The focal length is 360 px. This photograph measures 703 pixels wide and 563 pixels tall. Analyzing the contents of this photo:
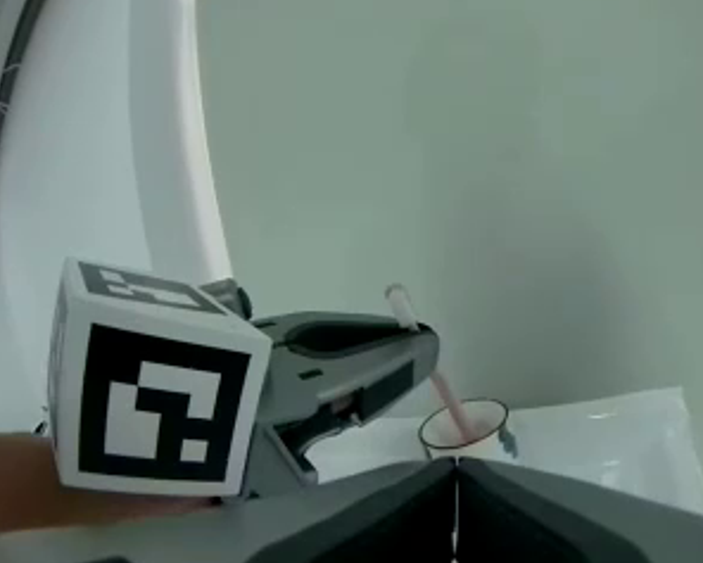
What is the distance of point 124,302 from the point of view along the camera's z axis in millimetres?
114

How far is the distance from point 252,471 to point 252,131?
2.377ft

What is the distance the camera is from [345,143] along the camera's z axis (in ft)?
2.011

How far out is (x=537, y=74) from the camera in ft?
1.383

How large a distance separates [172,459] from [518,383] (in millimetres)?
526

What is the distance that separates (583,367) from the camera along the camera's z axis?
45.8 centimetres

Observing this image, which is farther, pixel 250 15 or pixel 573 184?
pixel 250 15

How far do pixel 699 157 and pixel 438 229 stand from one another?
403mm

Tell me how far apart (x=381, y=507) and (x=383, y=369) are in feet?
0.343

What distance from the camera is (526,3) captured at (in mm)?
408

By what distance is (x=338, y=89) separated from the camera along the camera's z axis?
60.5 centimetres

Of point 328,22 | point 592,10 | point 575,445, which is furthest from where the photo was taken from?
point 328,22

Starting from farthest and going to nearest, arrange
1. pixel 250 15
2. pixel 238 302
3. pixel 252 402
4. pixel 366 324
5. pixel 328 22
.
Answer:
pixel 250 15 → pixel 328 22 → pixel 366 324 → pixel 238 302 → pixel 252 402

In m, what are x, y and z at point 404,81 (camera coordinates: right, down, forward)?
(0.073, -0.323, 0.535)

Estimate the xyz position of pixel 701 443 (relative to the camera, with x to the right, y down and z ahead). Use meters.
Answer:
(0.542, 0.271, 0.366)

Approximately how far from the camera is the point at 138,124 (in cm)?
71.6

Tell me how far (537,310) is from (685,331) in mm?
228

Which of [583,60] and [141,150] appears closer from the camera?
[583,60]

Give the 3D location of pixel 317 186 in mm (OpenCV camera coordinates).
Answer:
(-66, -172, 660)

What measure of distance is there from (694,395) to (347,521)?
605 millimetres

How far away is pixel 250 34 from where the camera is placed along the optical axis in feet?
2.321

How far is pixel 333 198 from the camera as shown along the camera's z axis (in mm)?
645

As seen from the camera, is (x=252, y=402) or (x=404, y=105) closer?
(x=252, y=402)
